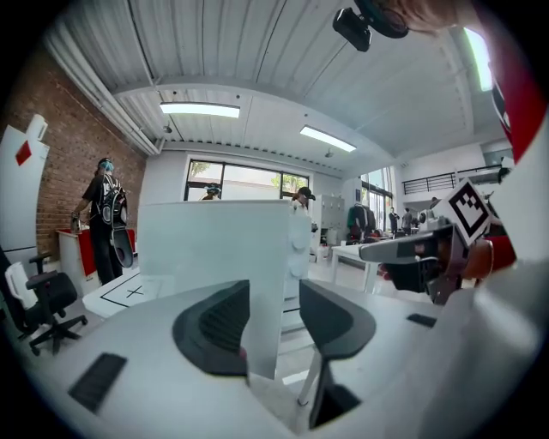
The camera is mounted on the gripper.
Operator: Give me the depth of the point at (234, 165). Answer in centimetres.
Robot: About 320 cm
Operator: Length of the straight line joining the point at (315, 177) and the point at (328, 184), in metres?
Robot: About 0.58 m
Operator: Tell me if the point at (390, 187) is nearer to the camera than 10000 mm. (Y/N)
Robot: Y
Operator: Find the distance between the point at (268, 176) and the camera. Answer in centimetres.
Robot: About 352 cm
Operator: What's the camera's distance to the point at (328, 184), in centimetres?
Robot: About 395 cm
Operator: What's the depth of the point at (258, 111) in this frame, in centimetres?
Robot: About 178 cm
